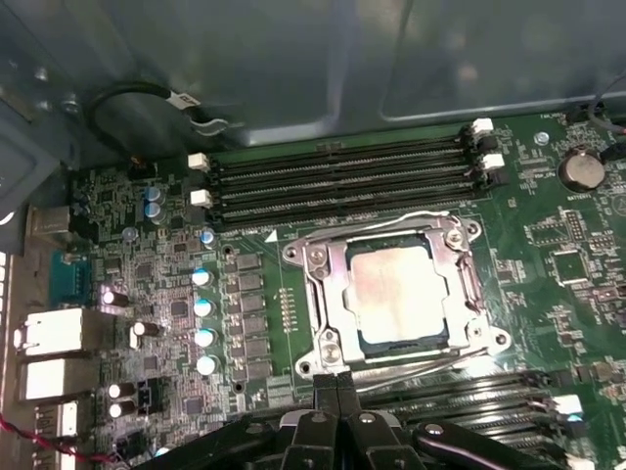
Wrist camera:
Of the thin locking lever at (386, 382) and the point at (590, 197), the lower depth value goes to the thin locking lever at (386, 382).
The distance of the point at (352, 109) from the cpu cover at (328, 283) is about 8.9 centimetres.
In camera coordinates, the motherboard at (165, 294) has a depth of 19.2 centimetres.
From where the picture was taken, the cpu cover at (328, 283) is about 18.8 centimetres away.
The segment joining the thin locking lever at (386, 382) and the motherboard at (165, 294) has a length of 11.5 centimetres.
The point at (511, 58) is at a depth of 17.5 centimetres.
